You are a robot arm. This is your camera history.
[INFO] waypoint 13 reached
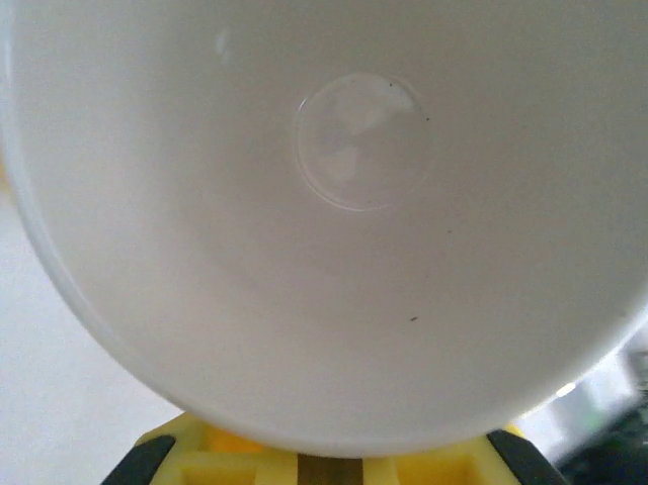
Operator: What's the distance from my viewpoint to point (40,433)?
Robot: 243 mm.
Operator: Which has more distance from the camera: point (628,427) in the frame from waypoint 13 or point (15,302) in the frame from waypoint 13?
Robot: Point (628,427) in the frame from waypoint 13.
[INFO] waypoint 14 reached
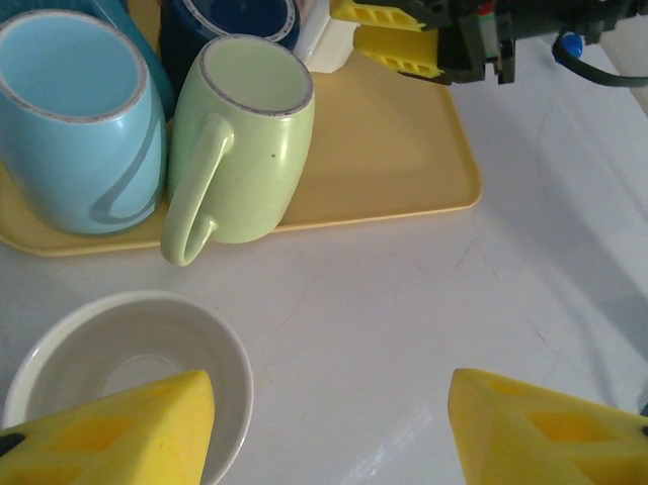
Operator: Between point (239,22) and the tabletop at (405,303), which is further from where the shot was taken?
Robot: The tabletop at (405,303).
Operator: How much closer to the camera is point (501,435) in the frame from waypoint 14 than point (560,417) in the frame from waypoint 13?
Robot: 378 mm.
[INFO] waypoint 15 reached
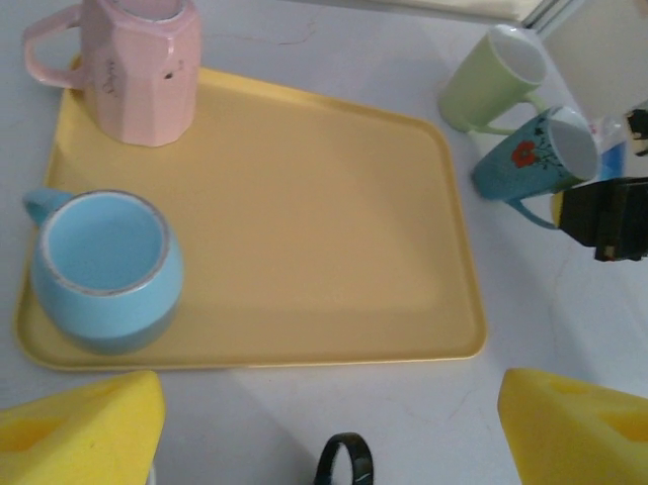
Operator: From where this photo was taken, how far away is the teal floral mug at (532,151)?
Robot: 390 mm.
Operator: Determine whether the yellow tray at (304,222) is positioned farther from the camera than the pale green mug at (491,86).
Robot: No.
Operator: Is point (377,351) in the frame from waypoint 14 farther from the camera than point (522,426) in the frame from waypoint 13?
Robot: No.
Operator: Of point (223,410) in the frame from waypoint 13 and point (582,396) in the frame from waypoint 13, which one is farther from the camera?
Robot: Point (582,396) in the frame from waypoint 13.
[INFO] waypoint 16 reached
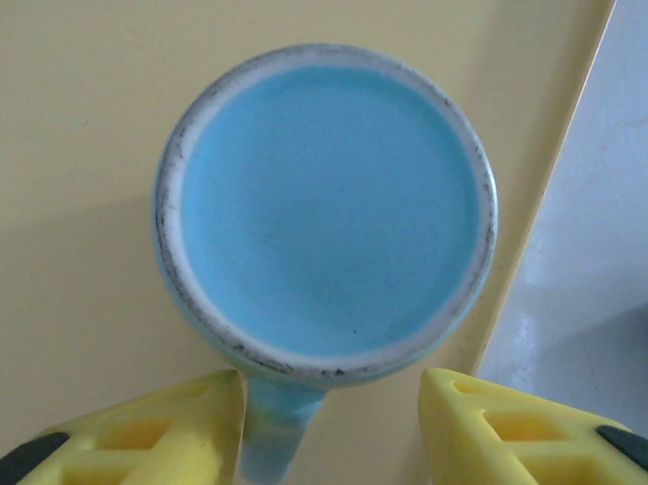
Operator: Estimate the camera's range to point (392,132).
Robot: 70 mm.
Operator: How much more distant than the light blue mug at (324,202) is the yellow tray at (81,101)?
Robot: 96 mm.
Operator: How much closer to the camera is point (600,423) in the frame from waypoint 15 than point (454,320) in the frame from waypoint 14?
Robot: 268 mm.
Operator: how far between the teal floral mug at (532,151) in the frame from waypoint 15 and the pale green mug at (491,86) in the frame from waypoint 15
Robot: 95 mm.
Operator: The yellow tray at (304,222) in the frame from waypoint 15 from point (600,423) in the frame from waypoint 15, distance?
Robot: 307 mm.
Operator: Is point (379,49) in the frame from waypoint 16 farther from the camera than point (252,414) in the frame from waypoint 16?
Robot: Yes.
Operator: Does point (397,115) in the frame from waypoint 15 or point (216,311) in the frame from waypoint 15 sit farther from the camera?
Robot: Point (397,115) in the frame from waypoint 15.
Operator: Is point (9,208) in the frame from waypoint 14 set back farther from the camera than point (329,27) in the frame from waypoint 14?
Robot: No.
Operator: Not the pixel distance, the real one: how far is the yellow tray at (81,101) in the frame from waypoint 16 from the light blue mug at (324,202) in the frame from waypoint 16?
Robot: 149 mm.
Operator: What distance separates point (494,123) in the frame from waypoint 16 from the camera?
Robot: 182 mm.
